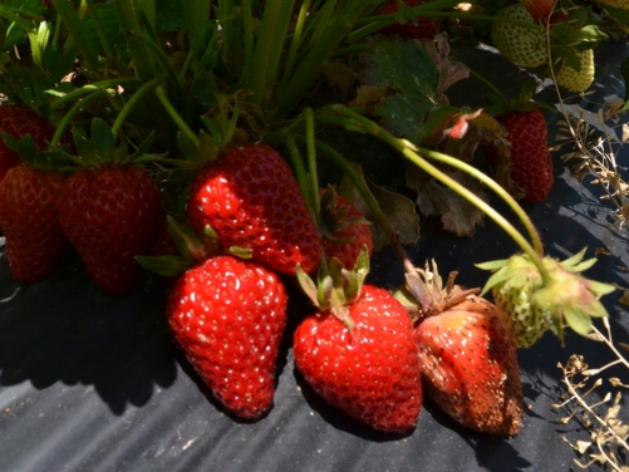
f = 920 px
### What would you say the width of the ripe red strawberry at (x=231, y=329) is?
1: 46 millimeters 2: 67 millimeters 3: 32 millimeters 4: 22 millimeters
3: 32 millimeters

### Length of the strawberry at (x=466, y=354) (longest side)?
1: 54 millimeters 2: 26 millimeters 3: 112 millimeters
1: 54 millimeters

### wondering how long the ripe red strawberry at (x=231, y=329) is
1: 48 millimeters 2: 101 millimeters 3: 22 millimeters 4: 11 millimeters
1: 48 millimeters

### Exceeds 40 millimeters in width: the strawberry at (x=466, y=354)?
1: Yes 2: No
2: No

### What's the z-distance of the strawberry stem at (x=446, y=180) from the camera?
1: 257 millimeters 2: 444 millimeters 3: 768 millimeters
1: 257 millimeters

